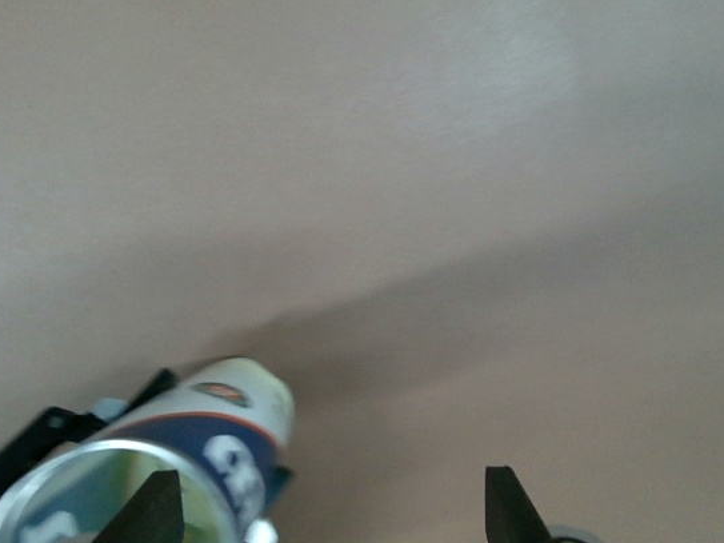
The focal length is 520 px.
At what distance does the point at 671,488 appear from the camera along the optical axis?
399mm

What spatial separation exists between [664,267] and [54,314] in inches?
16.53

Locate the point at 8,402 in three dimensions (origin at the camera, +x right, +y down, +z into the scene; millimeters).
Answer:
(-236, 88, 342)

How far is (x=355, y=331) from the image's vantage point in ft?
1.162

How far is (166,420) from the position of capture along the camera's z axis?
19.6cm

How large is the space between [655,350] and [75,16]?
44.3 cm

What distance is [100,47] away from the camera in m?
0.310

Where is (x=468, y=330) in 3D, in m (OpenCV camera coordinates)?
(0.075, 0.041, 0.361)

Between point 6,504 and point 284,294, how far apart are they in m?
0.202

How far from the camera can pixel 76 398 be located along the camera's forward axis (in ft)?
1.135

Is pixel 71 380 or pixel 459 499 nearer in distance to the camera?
pixel 71 380

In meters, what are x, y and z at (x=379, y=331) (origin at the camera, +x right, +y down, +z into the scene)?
(0.012, 0.042, 0.356)

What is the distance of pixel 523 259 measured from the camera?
35.5cm

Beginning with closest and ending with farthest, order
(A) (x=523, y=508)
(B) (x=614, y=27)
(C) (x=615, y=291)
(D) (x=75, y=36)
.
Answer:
(A) (x=523, y=508) → (D) (x=75, y=36) → (B) (x=614, y=27) → (C) (x=615, y=291)

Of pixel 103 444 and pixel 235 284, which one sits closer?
pixel 103 444

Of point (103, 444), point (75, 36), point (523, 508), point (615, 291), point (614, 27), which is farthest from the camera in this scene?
point (615, 291)

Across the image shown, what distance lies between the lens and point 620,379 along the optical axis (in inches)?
14.87

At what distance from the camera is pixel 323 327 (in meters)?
0.352

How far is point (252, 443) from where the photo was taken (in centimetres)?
21.9

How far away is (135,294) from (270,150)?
128 millimetres

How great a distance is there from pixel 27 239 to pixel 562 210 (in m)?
0.349

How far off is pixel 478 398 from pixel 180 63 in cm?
29.6

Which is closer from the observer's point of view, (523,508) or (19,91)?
(523,508)
